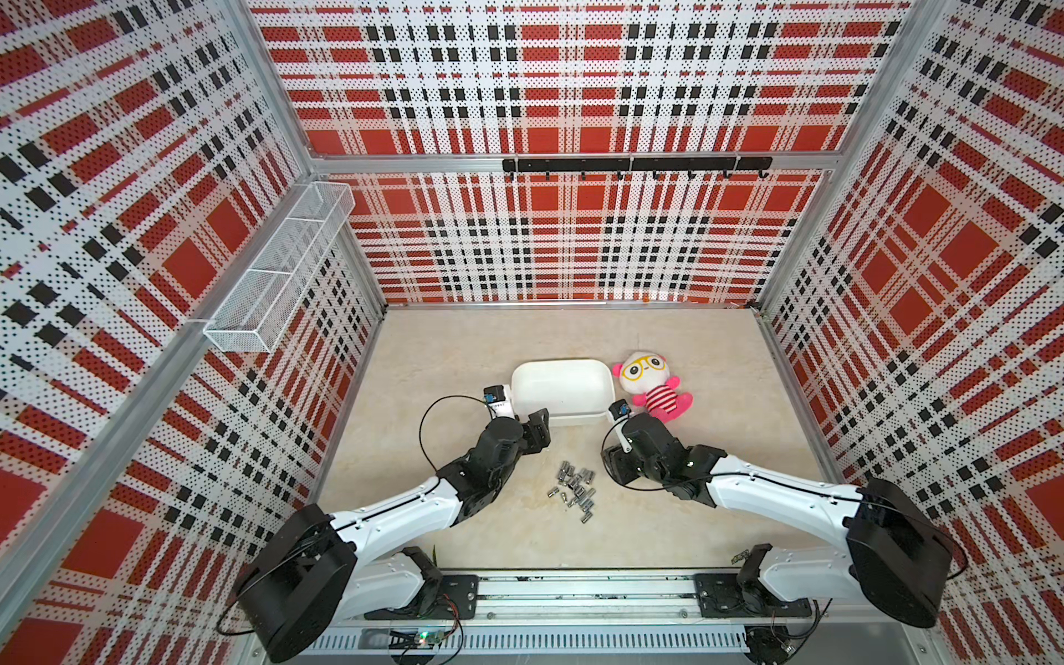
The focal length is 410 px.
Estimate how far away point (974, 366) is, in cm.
64.9
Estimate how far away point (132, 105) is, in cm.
54.9
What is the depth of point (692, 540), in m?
0.821
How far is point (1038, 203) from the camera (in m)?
0.563
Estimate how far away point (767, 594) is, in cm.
63.3
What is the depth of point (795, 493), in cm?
49.9
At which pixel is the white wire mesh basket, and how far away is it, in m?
(250, 317), 0.694 m
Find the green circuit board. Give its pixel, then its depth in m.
(425, 639), 0.700 m
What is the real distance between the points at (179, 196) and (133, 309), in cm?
18.8
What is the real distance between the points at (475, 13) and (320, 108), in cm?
37.6
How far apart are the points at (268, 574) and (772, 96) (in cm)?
113.1
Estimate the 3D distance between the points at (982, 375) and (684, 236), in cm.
66.7
